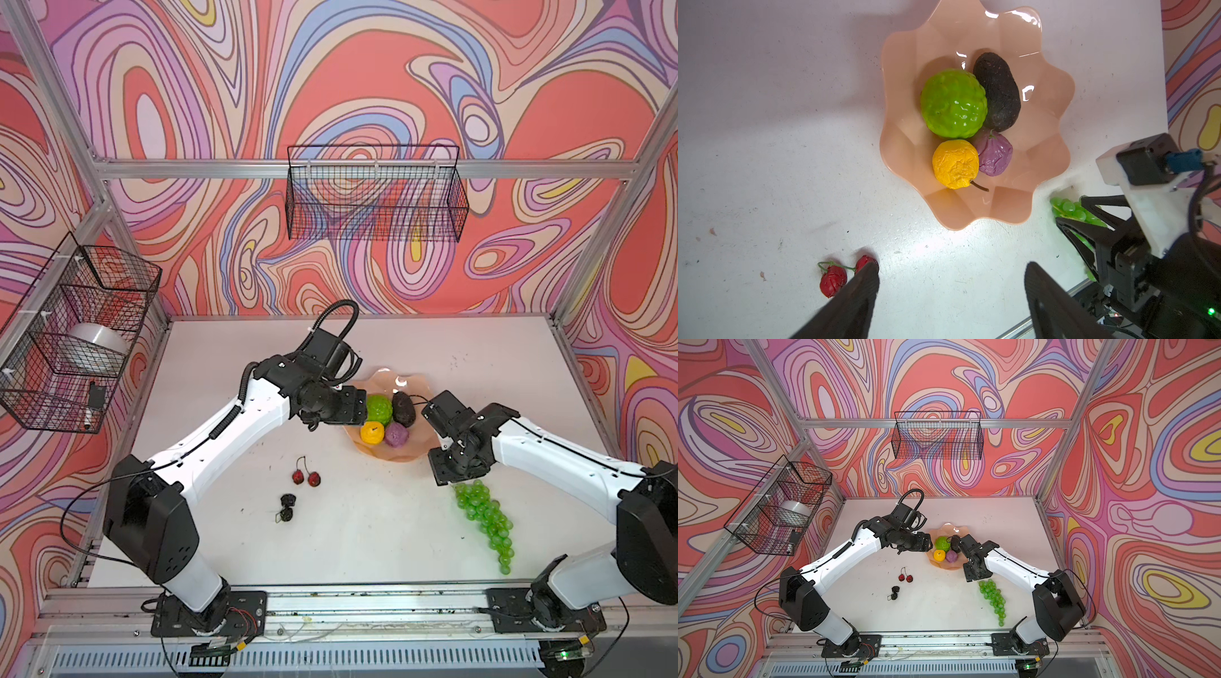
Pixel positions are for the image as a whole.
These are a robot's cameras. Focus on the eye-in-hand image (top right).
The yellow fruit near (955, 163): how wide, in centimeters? I'd put it at 5 cm.
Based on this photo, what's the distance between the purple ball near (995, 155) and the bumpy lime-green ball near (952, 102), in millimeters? The distance is about 78 mm.
